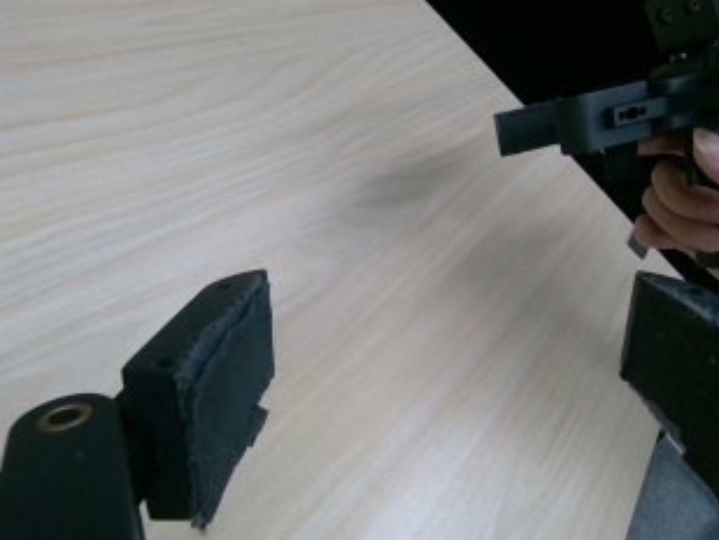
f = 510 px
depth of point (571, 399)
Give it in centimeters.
31.6 centimeters
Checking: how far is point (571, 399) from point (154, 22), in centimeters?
35.4 centimeters
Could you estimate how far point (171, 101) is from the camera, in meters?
0.296 meters
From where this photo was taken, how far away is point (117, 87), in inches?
11.2 inches
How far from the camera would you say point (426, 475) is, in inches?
9.7 inches
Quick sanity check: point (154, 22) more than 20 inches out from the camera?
nope
